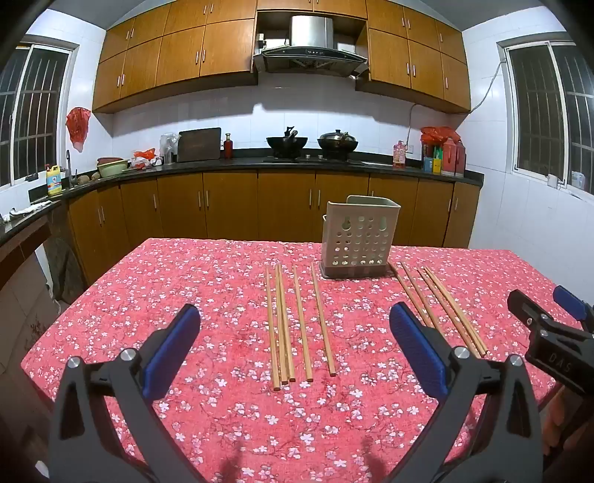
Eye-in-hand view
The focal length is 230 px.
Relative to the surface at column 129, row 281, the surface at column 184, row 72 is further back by 3 ft.
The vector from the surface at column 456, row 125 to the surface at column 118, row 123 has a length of 12 ft.
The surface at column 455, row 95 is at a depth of 5 ft.
